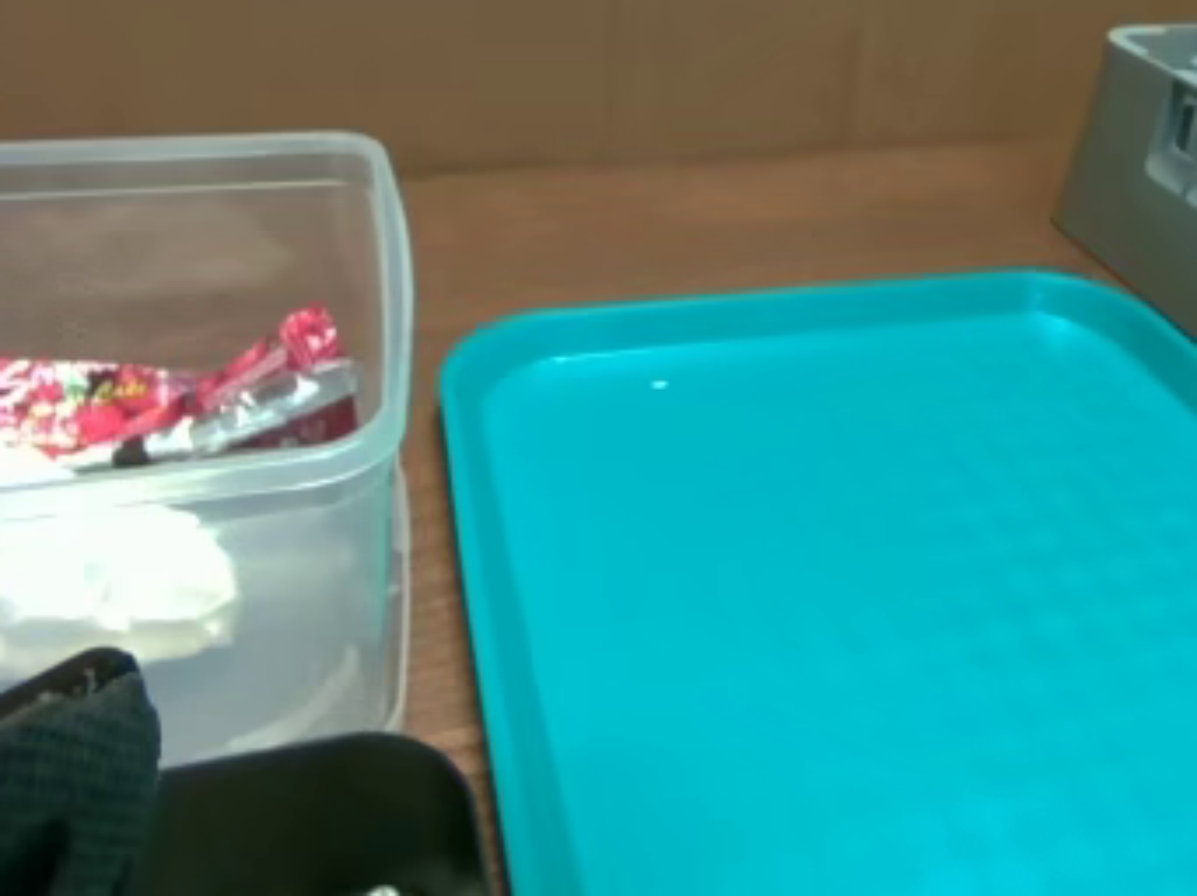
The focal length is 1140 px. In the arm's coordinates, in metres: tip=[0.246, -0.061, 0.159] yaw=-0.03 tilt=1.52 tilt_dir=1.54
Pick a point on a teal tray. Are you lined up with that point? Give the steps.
Teal tray: at (904, 540)
Where the gripper would land if it went straight down: below the image
Error right in the image ≈ 0.077 m
Error up in the image ≈ 0.222 m
Image right, in the arm's axes = (cos(yaw), sin(yaw)) = (cos(-0.03), sin(-0.03)) = (1.000, -0.030)
Image up, in the arm's axes = (-sin(yaw), cos(yaw)) = (0.030, 1.000)
Move = error right · image right + error up · image up = 0.077 · (1.000, -0.030) + 0.222 · (0.030, 1.000) = (0.084, 0.220) m
Goal = tip + move = (0.246, -0.061) + (0.084, 0.220) = (0.330, 0.159) m
Distance to move = √(0.084² + 0.220²) = 0.235 m
Lined up (within 0.02 m)? 0.235 ≥ 0.02, so no
